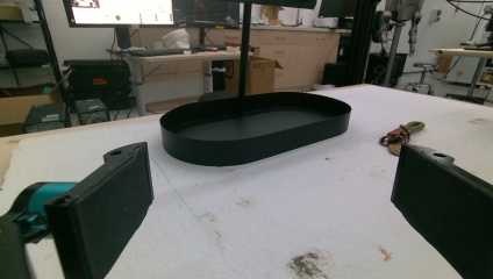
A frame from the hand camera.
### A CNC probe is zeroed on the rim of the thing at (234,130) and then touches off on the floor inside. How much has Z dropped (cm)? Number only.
3.0

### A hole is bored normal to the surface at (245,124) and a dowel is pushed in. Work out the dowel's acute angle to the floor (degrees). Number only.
88

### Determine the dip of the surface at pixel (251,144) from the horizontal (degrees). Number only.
88

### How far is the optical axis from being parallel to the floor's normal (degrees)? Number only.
68

